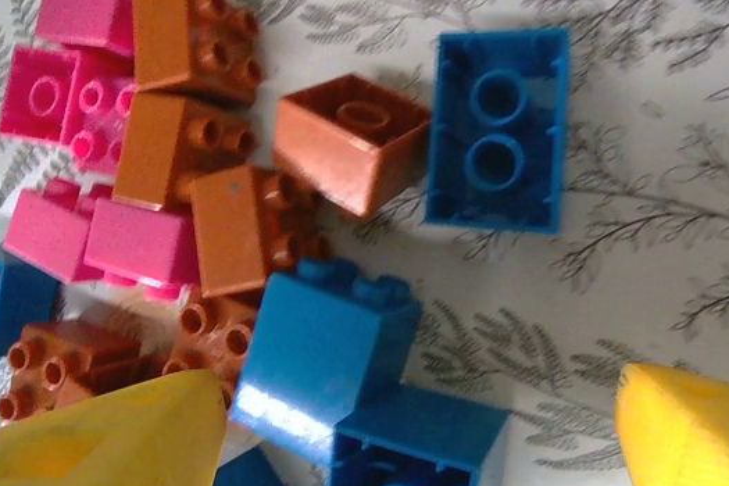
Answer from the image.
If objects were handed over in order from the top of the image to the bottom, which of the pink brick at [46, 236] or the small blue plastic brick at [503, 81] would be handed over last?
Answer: The pink brick.
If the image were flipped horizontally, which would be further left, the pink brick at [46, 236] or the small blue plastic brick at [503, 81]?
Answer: The small blue plastic brick.
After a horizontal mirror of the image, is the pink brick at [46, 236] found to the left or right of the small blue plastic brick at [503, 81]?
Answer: Right.
